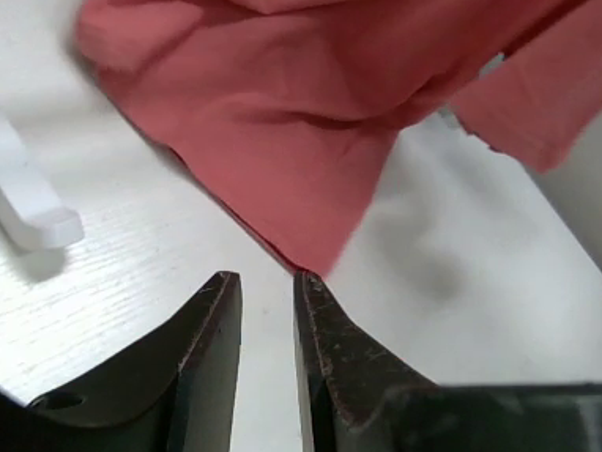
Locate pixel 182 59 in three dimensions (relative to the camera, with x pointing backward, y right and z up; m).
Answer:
(-0.465, -0.091, 0.127)

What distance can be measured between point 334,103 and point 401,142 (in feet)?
0.38

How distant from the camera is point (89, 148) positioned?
1.325 ft

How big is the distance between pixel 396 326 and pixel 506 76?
203 mm

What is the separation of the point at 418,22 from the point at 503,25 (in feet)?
0.20

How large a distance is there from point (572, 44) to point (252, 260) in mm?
263

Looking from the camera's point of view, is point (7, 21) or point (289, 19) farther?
point (289, 19)

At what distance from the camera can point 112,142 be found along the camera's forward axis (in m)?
0.42

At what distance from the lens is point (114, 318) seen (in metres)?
0.35

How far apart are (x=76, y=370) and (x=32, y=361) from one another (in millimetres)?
23

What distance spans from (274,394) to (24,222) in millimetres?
181

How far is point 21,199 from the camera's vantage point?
336mm

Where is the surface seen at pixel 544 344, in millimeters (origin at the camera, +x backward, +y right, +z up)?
(-575, 225, -109)

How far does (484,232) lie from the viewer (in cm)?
61.4

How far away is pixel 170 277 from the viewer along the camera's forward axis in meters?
0.39

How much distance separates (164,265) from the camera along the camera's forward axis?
0.39 m

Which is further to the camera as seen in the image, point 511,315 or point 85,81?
point 511,315

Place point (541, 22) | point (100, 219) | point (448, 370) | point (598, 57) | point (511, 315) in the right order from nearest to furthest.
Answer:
point (100, 219)
point (598, 57)
point (541, 22)
point (448, 370)
point (511, 315)

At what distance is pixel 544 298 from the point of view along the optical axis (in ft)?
2.02

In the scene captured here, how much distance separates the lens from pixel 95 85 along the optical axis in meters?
0.43

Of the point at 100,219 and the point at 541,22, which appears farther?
the point at 541,22

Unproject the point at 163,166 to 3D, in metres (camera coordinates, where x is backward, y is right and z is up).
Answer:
(-0.431, -0.097, 0.042)

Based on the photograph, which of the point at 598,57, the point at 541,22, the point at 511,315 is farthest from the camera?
the point at 511,315
